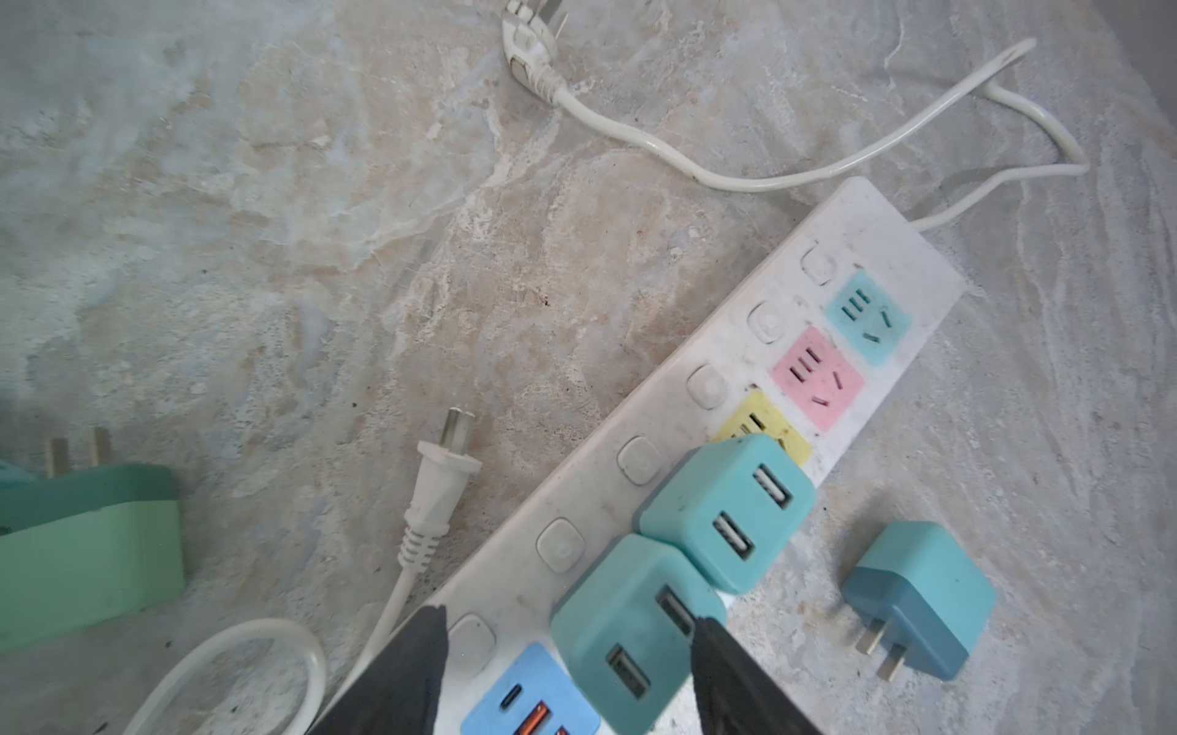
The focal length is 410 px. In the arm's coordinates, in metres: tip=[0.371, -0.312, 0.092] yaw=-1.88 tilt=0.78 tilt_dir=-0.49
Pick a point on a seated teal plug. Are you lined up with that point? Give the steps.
Seated teal plug: at (631, 637)
Where the gripper would land if lowered vertically: (549, 585)
Offset right in the picture ≈ 0.016 m
Offset up in the picture ≈ -0.007 m
Picture right, in the arm's axes = (cos(yaw), sin(yaw)) = (cos(-1.88), sin(-1.88)) = (-0.304, -0.953)
Picture up, in the arm's axes = (-sin(yaw), cos(yaw)) = (0.953, -0.304)
Move = offset right · picture right + offset up · picture up = 0.016 · (-0.304, -0.953) + (-0.007) · (0.953, -0.304) = (-0.012, -0.013) m
Target = tip + move = (0.371, -0.312) + (-0.012, -0.013) = (0.359, -0.325) m
Distance to move = √((-0.012)² + (-0.013)²) = 0.018 m
Lined up (within 0.02 m)? 0.018 < 0.02, so yes
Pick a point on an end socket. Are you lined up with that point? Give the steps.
End socket: at (866, 319)
Where the gripper would land if lowered vertically: (549, 585)
Offset right in the picture ≈ 0.143 m
Offset up in the picture ≈ 0.100 m
Picture right, in the arm's axes = (cos(yaw), sin(yaw)) = (cos(-1.88), sin(-1.88)) = (-0.304, -0.953)
Picture up, in the arm's axes = (-sin(yaw), cos(yaw)) = (0.953, -0.304)
Move = offset right · picture right + offset up · picture up = 0.143 · (-0.304, -0.953) + 0.100 · (0.953, -0.304) = (0.052, -0.167) m
Target = tip + move = (0.371, -0.312) + (0.052, -0.167) = (0.423, -0.479) m
Distance to move = √(0.052² + (-0.167)²) = 0.175 m
Lined up (within 0.02 m)? 0.175 ≥ 0.02, so no
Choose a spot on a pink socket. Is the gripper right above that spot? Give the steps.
Pink socket: at (818, 378)
Where the gripper would land if lowered vertically: (549, 585)
Offset right in the picture ≈ 0.114 m
Offset up in the picture ≈ 0.073 m
Picture right, in the arm's axes = (cos(yaw), sin(yaw)) = (cos(-1.88), sin(-1.88)) = (-0.304, -0.953)
Picture up, in the arm's axes = (-sin(yaw), cos(yaw)) = (0.953, -0.304)
Move = offset right · picture right + offset up · picture up = 0.114 · (-0.304, -0.953) + 0.073 · (0.953, -0.304) = (0.035, -0.131) m
Target = tip + move = (0.371, -0.312) + (0.035, -0.131) = (0.406, -0.443) m
Distance to move = √(0.035² + (-0.131)²) = 0.136 m
Lined up (within 0.02 m)? 0.136 ≥ 0.02, so no
